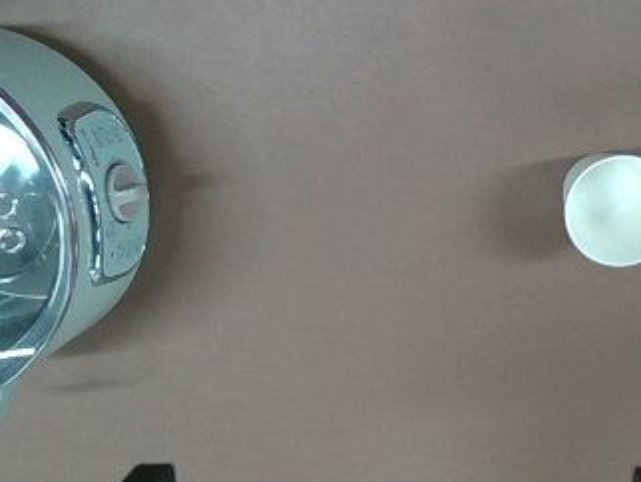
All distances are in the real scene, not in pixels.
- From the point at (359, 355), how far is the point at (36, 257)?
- 252 millimetres.
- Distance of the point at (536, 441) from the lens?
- 636 millimetres.
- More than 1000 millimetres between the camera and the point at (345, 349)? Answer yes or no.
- No.
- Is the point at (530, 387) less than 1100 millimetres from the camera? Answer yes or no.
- Yes.
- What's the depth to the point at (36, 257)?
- 557 millimetres.
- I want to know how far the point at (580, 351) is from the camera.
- 611 millimetres.
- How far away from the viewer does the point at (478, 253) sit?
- 606 millimetres.
